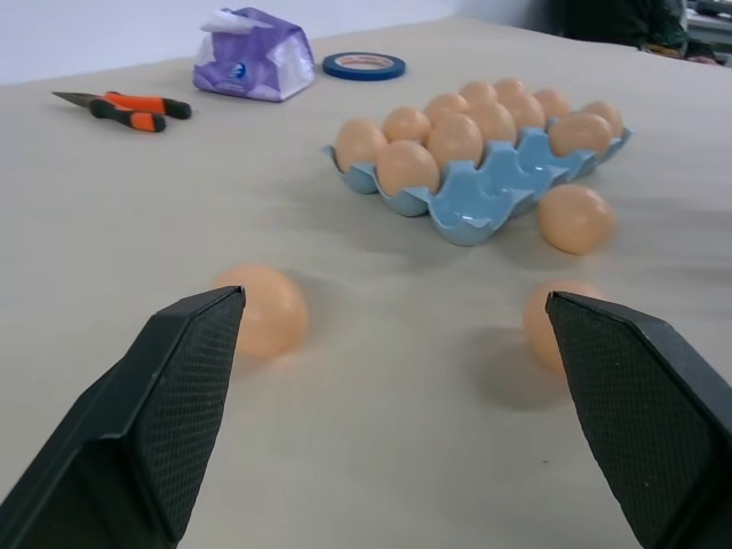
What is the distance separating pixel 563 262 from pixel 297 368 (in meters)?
0.170

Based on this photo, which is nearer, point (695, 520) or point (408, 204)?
point (695, 520)

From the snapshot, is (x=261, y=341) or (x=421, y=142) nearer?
(x=261, y=341)

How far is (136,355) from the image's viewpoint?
6.8 cm

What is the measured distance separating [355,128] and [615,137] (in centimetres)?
21.6

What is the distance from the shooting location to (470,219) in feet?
0.904

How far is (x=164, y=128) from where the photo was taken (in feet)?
1.368

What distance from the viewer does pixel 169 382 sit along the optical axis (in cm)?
6.5

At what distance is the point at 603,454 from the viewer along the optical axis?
80mm

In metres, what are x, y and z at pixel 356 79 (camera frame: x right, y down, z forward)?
(-0.011, -0.253, 0.580)

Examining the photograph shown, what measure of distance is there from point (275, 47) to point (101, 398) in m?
0.506

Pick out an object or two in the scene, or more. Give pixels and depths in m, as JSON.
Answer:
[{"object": "egg carton", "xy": [480, 195], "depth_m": 0.282}]

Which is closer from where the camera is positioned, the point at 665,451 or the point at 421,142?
the point at 665,451

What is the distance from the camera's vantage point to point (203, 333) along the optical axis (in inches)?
3.08

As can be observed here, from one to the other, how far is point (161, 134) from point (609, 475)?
1.423ft

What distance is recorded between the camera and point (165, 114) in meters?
0.443

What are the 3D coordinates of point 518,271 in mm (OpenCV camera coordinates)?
(87, -3, 258)

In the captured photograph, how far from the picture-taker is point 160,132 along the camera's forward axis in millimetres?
414
